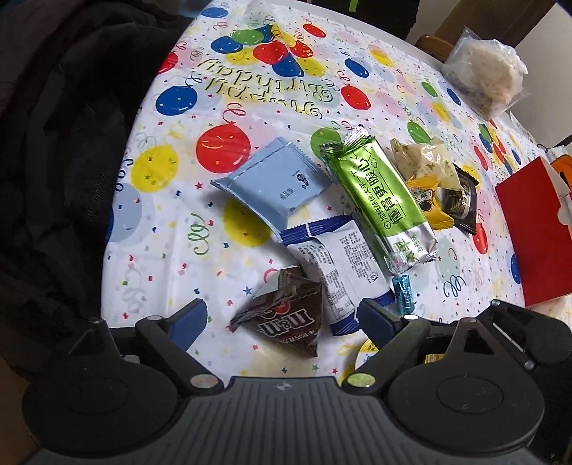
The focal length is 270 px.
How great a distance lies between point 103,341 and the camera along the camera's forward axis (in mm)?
72

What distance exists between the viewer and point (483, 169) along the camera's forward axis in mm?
343

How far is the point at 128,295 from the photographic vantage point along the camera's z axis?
14.8 centimetres

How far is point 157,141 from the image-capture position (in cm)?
19.2

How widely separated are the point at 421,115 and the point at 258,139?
273 mm

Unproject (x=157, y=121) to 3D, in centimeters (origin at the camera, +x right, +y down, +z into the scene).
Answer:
(-10.9, -10.1, 19.9)

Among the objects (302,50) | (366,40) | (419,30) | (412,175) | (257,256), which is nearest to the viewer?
(257,256)

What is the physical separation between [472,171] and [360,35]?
0.335 meters

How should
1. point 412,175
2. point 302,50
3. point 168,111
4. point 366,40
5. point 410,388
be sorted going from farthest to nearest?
point 366,40 > point 302,50 > point 412,175 > point 168,111 > point 410,388

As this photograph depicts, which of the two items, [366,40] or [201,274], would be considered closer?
[201,274]

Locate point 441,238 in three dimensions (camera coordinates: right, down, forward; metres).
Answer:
(0.166, -0.001, 0.248)

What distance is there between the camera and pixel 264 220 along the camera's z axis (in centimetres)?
17.3

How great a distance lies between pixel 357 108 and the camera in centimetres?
28.4

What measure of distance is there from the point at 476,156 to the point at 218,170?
41.3 cm

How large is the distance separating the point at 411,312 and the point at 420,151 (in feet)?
0.502

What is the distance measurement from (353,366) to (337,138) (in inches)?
7.94

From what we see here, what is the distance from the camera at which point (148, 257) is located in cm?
16.1

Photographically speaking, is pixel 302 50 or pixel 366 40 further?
pixel 366 40

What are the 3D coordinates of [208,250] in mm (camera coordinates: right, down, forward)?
(-50, 8, 175)

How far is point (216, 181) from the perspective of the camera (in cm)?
17.5

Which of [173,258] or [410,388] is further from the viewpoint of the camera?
[173,258]

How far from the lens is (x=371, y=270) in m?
0.191

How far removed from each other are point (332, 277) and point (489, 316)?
13.3 centimetres
